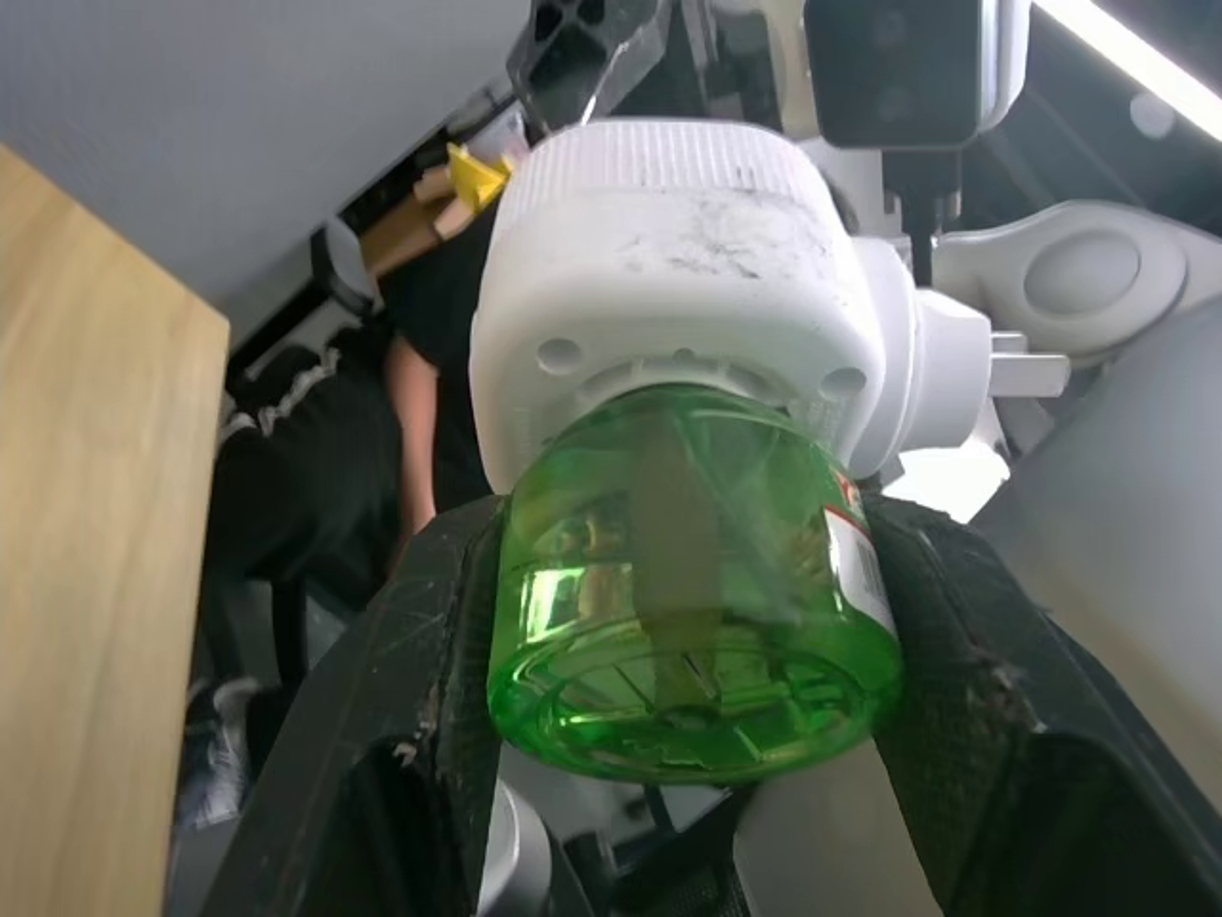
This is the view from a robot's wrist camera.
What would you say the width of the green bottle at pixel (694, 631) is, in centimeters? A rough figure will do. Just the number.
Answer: 4
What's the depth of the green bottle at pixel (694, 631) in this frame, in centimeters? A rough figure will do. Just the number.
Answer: 7
